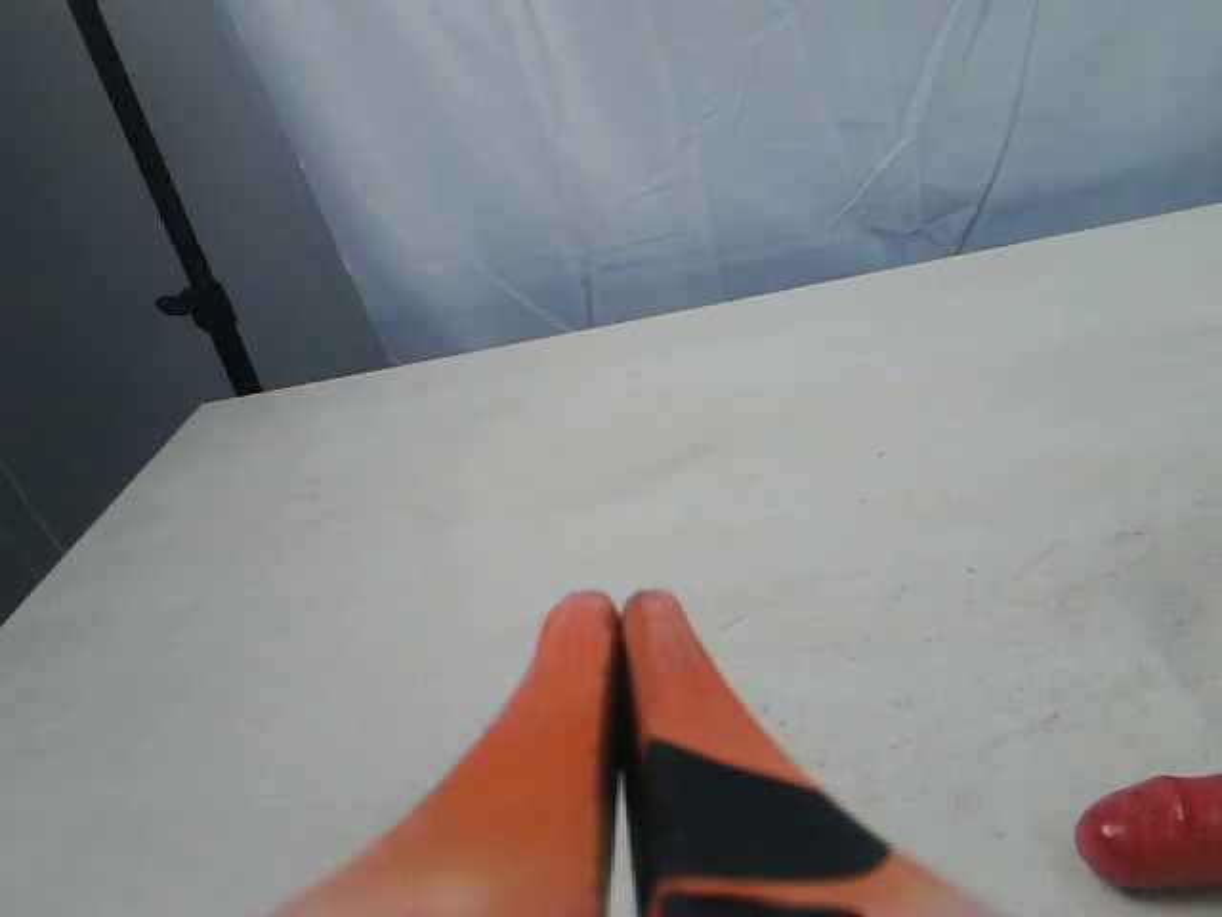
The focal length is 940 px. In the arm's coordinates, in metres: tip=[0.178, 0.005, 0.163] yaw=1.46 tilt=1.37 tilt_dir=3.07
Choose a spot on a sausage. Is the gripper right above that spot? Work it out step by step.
Sausage: pixel (1152, 835)
Where the gripper would land: below the image
Offset right in the image ≈ 0.116 m
Offset up in the image ≈ 0.072 m
Image right, in the arm's axes = (cos(yaw), sin(yaw)) = (cos(1.46), sin(1.46)) = (0.111, 0.994)
Image up, in the arm's axes = (-sin(yaw), cos(yaw)) = (-0.994, 0.111)
Move = offset right × image right + offset up × image up = 0.116 × (0.111, 0.994) + 0.072 × (-0.994, 0.111) = (-0.059, 0.123) m
Target = tip + move = (0.178, 0.005) + (-0.059, 0.123) = (0.119, 0.128) m
Distance to move = √((-0.059)² + 0.123²) = 0.136 m
Lined up (within 0.02 m)? 0.136 ≥ 0.02, so no
